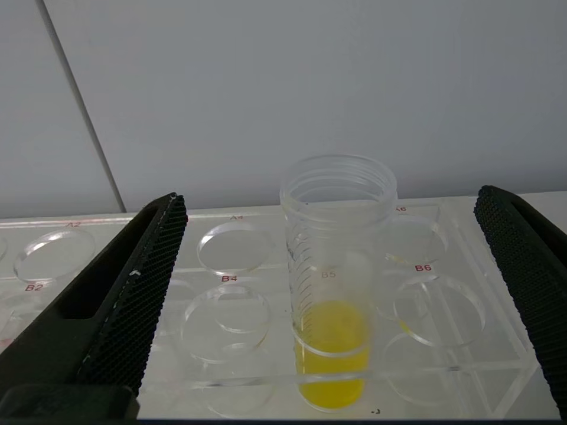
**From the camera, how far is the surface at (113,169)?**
Seen from the camera, the surface at (113,169) lies at a depth of 11.4 inches.

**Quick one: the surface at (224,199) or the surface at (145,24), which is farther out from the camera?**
Comparing the surface at (145,24) with the surface at (224,199), the object at greater depth is the surface at (224,199).

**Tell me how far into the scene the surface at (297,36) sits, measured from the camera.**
In camera coordinates, the surface at (297,36) has a depth of 9.3 inches.

